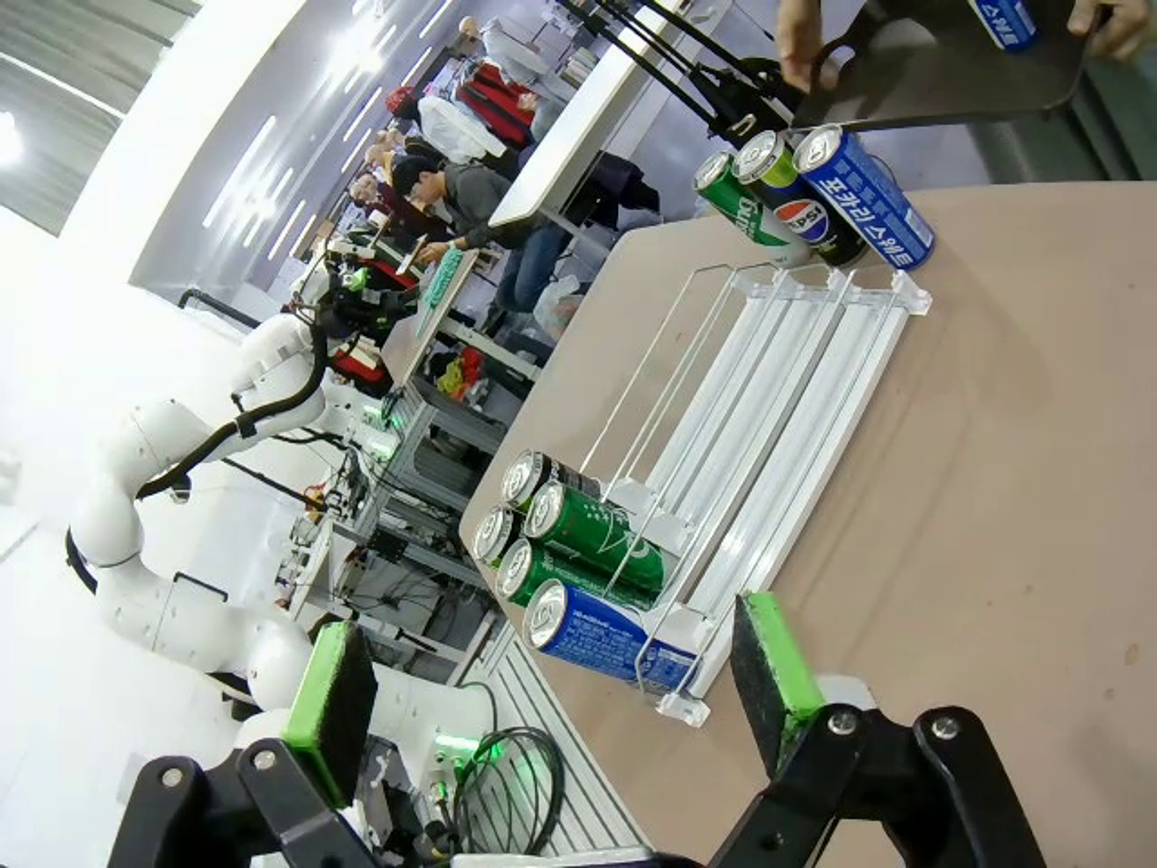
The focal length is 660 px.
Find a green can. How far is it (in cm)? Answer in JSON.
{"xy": [568, 519], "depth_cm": 50.1}
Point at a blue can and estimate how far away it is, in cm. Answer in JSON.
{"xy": [834, 161], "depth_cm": 42.7}
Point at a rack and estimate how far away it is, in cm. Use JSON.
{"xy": [725, 498], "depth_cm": 55.7}
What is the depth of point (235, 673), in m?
0.832
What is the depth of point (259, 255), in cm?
423.3
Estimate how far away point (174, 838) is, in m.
0.067
